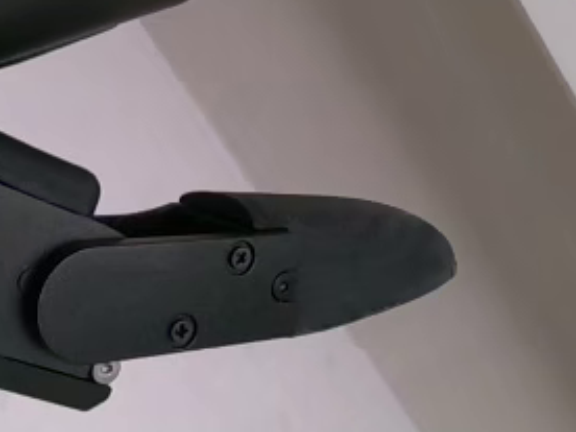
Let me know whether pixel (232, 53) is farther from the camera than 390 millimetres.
yes
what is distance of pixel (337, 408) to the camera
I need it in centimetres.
It's 53.5 centimetres away.
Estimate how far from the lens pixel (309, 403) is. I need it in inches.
Maybe 19.8 inches.
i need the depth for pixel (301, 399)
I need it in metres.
Around 0.494 metres.
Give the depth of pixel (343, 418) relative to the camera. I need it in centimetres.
About 53.6 centimetres from the camera.
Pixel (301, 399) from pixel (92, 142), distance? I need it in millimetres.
approx 194 millimetres
